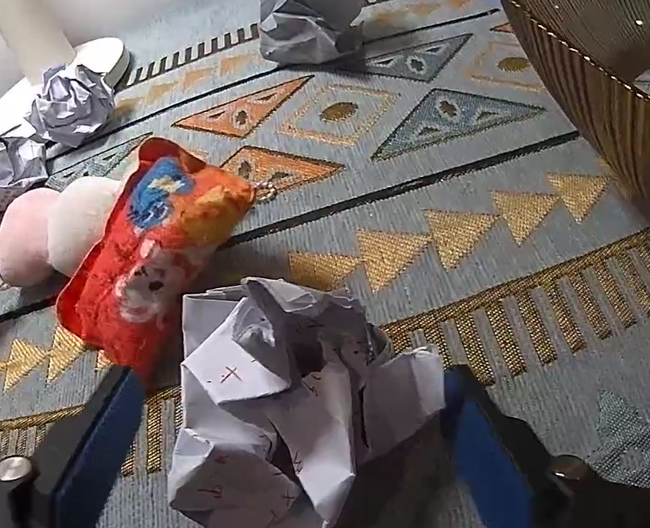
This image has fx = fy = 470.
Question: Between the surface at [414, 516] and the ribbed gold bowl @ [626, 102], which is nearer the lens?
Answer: The ribbed gold bowl @ [626, 102]

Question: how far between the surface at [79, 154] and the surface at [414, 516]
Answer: 0.274 meters

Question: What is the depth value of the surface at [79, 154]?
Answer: 0.266 meters

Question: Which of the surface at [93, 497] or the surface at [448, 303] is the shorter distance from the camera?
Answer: The surface at [93, 497]

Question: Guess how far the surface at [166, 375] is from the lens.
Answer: 0.155 meters

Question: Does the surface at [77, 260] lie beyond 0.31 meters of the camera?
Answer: No

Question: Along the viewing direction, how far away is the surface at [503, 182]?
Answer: 0.175 meters

